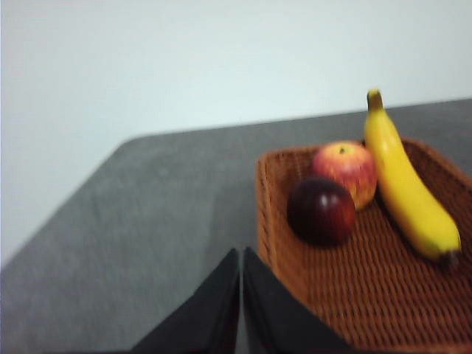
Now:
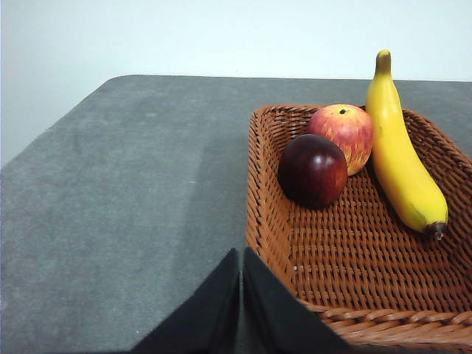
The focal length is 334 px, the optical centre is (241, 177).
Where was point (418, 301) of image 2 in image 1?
[442, 331]
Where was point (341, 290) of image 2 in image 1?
[363, 328]
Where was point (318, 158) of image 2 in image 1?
[323, 198]
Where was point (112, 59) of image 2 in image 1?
[124, 124]
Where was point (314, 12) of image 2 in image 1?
[306, 58]
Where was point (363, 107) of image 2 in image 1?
[363, 142]
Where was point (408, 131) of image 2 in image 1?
[411, 160]
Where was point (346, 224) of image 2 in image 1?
[361, 260]
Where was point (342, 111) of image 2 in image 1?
[341, 151]
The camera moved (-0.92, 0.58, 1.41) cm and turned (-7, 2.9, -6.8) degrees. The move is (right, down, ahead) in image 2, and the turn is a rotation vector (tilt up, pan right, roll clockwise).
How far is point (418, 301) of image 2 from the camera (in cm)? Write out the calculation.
Match in image 1: (442, 331)
Lens distortion: small
With the camera's turn undone = (442, 331) rotated by (7, -2.9, 6.8) degrees = (395, 300)
Parallax in x = 395 - 418 = -23 px
Pixels from centre = 395 - 241 = 154 px
Depth = (focal length × move right - pixels from centre × move ahead) / parallax = (334 × (-0.92) - 154 × 1.41) / (-23) = (-307.28 - 217.14) / (-23) = -524.42 / (-23) = 22.8 cm
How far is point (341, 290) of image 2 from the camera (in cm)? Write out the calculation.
Match in image 1: (363, 328)
Lens distortion: small
With the camera's turn undone = (363, 328) rotated by (7, -2.9, 6.8) degrees = (324, 291)
Parallax in x = 324 - 341 = -17 px
Pixels from centre = 324 - 241 = 83 px
Depth = (focal length × move right - pixels from centre × move ahead) / parallax = (334 × (-0.92) - 83 × 1.41) / (-17) = (-307.28 - 117.03) / (-17) = -424.31 / (-17) = 25.0 cm
